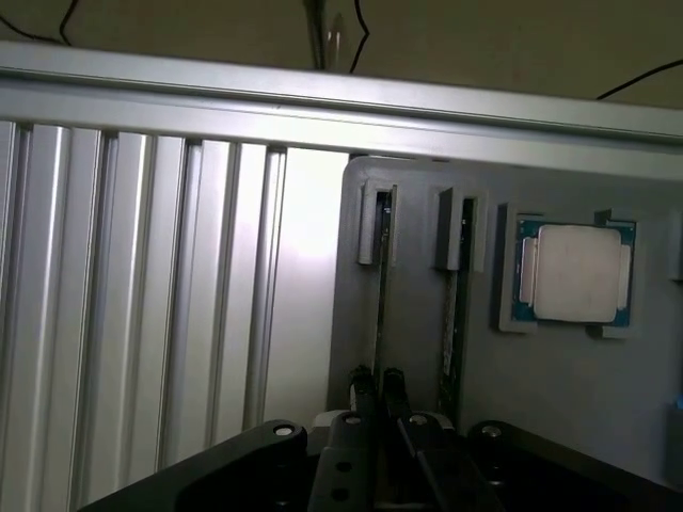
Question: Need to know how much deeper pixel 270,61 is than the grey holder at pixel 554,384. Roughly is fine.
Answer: 32 in farther.

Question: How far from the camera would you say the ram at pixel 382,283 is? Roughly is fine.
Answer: Estimated at 7 in.

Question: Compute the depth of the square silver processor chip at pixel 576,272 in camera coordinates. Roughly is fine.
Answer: Estimated at 7 in.

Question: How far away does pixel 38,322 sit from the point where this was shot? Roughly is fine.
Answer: 8 in from the camera.

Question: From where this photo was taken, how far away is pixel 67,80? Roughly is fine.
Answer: Estimated at 8 in.

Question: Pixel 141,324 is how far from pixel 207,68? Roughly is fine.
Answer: That's roughly 5 in.

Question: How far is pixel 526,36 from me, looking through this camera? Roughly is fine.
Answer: Pixel 526,36 sits about 41 in away.

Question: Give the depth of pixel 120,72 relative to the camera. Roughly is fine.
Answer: It's about 8 in away.

